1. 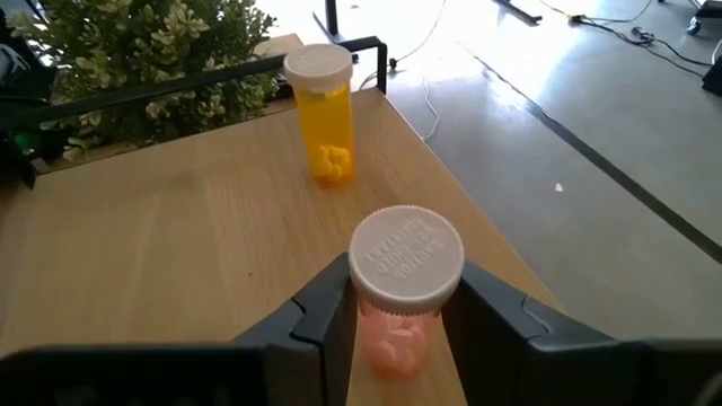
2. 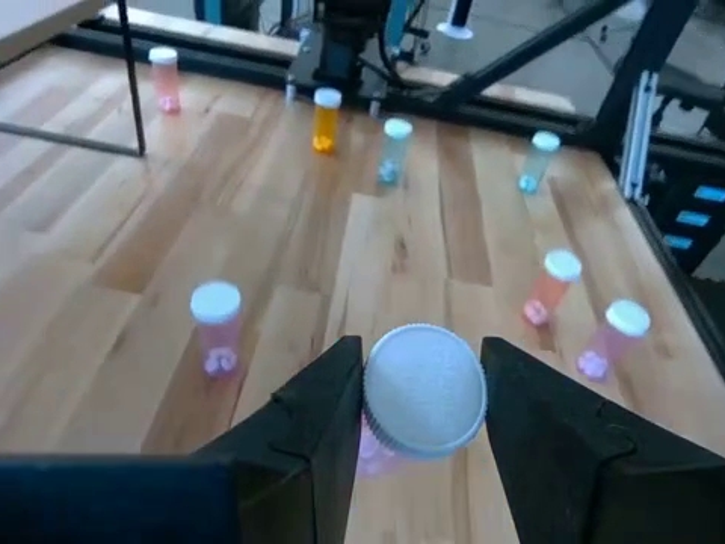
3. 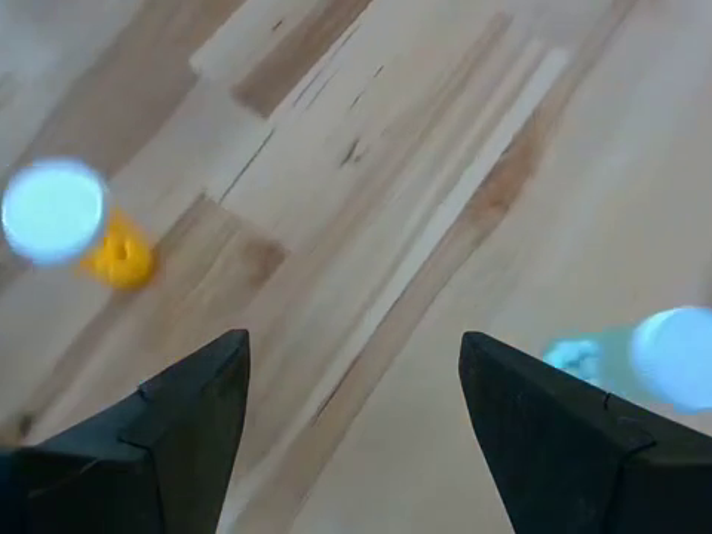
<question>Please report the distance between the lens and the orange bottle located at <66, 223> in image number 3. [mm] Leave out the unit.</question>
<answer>122</answer>
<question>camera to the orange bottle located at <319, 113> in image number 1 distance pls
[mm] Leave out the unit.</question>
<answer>151</answer>
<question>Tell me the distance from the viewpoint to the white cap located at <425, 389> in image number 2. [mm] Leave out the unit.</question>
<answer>98</answer>
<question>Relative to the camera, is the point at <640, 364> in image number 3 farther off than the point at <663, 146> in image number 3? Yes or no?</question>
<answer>no</answer>
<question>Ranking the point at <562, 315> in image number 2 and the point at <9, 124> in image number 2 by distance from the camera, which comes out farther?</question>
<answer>point at <9, 124> in image number 2</answer>
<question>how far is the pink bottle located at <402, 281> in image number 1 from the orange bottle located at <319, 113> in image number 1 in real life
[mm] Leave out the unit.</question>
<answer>95</answer>
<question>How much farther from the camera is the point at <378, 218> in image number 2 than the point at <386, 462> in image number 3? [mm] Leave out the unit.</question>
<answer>272</answer>
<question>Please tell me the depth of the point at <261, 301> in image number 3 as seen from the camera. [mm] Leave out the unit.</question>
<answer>202</answer>
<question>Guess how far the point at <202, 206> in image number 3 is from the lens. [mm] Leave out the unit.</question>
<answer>207</answer>
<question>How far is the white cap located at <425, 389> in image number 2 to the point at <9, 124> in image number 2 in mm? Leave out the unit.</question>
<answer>558</answer>
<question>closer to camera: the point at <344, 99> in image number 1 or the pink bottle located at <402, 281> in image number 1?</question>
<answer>pink bottle located at <402, 281> in image number 1</answer>
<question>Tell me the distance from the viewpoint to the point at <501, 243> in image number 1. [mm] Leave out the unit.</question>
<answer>155</answer>
